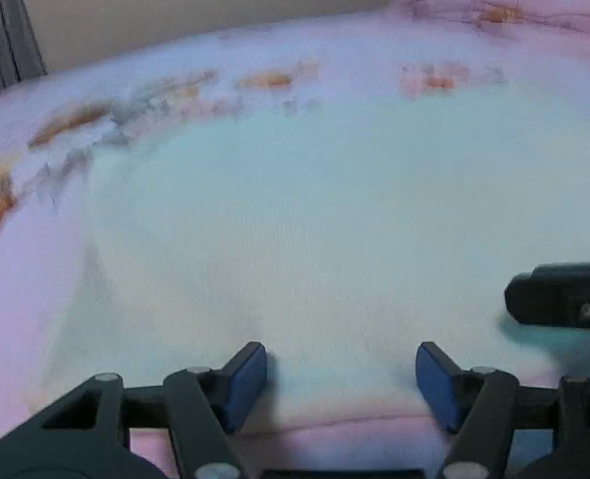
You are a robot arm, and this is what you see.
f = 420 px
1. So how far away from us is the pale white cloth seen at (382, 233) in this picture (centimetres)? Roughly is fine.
19 centimetres.
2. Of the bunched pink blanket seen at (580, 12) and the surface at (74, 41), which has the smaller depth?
The bunched pink blanket seen at (580, 12).
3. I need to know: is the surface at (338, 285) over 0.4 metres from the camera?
No.
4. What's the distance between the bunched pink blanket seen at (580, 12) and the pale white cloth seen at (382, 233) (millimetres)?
614 millimetres.
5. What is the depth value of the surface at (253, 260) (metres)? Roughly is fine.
0.19 metres.
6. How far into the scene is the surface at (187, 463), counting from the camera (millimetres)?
63 millimetres.
